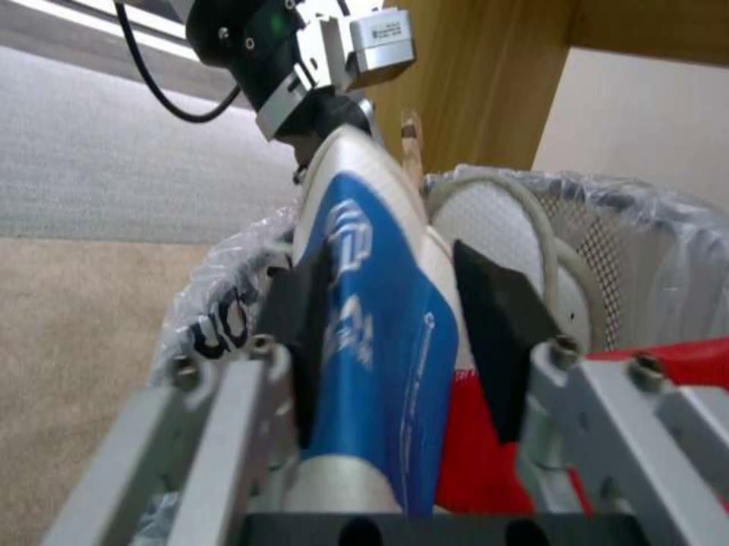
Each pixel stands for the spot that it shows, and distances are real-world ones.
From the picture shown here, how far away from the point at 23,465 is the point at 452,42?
0.62 meters

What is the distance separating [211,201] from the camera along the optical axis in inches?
41.71

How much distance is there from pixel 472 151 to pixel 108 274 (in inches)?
27.68

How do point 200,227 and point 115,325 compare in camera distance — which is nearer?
point 115,325

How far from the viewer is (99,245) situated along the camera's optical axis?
2.601 feet

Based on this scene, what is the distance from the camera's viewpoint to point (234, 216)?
1.04m

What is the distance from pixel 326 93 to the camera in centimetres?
18.2

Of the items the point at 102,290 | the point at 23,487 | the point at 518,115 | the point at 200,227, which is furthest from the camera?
the point at 200,227

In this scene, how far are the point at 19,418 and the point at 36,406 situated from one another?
0.79 inches

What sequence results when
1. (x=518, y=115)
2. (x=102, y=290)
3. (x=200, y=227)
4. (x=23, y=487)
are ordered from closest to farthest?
1. (x=23, y=487)
2. (x=518, y=115)
3. (x=102, y=290)
4. (x=200, y=227)

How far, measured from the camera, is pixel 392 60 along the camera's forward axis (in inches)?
7.38

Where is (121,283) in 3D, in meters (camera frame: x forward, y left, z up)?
(0.716, 0.474, -0.018)

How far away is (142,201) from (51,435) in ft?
2.07

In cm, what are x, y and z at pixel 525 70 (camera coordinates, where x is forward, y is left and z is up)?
(52.0, -23.1, 21.5)

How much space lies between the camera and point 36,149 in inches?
37.06

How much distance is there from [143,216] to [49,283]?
0.963 feet

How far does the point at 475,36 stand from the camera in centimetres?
45.0

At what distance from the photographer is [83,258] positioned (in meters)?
0.74

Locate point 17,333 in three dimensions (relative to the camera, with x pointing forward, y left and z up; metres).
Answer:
(0.550, 0.519, -0.069)

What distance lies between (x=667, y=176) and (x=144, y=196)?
1.20m

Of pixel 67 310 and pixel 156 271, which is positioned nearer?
pixel 67 310

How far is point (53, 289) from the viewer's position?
0.65 metres
